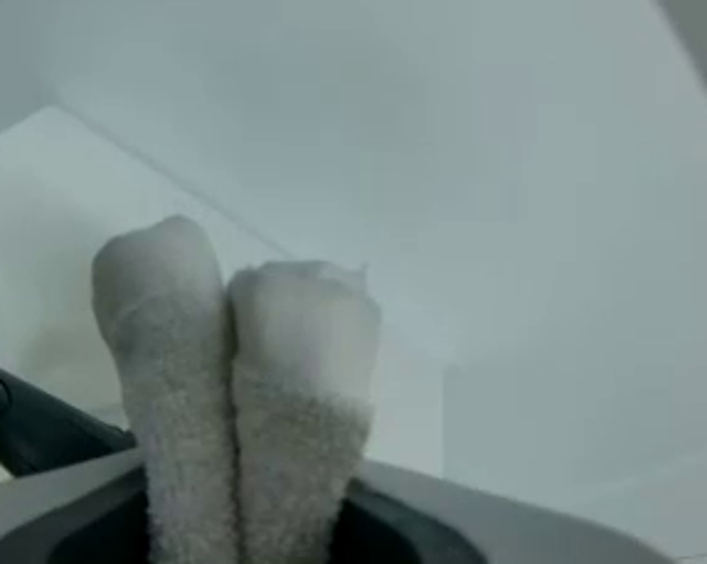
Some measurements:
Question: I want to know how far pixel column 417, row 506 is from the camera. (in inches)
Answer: Roughly 2.9 inches from the viewpoint.

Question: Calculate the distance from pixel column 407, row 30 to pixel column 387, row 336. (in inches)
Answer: That's roughly 17.3 inches.

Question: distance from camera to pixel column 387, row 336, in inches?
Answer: Approximately 24.4 inches.

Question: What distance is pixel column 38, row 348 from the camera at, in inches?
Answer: About 10.2 inches from the camera.

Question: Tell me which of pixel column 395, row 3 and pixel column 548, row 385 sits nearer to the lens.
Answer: Should be pixel column 395, row 3.

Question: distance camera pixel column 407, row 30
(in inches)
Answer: 12.9 inches or so.

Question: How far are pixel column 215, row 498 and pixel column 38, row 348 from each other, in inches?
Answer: Best guess: 12.6 inches.

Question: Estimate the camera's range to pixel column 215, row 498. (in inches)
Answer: It's roughly 2.7 inches from the lens.

